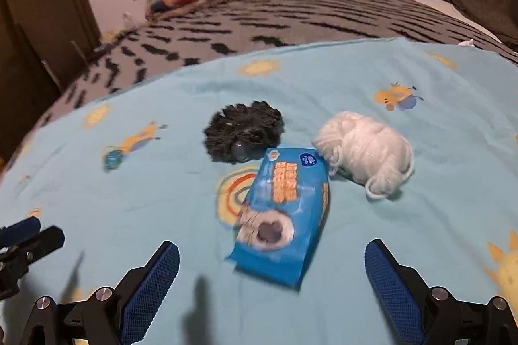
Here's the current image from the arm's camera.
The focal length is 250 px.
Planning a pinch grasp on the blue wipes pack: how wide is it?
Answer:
About 48 mm
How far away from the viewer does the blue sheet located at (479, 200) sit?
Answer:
About 118 mm
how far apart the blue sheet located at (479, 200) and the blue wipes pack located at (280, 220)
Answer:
About 135 mm
